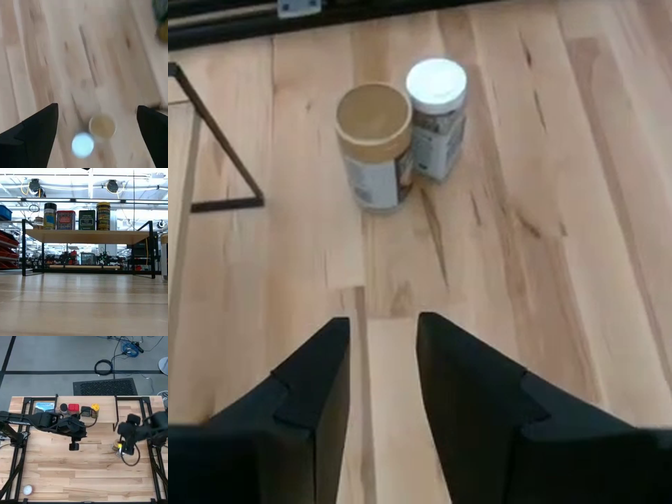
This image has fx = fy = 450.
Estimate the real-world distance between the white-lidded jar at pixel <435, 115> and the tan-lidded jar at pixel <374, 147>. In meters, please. 0.059 m or so.
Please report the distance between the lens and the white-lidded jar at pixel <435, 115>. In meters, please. The white-lidded jar at pixel <435, 115> sits about 0.352 m away.
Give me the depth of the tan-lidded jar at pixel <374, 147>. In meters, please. It's about 0.326 m away.
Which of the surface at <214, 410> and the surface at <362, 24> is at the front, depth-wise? That would be the surface at <214, 410>.
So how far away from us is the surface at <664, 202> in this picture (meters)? Roughly 0.429 m from the viewpoint.
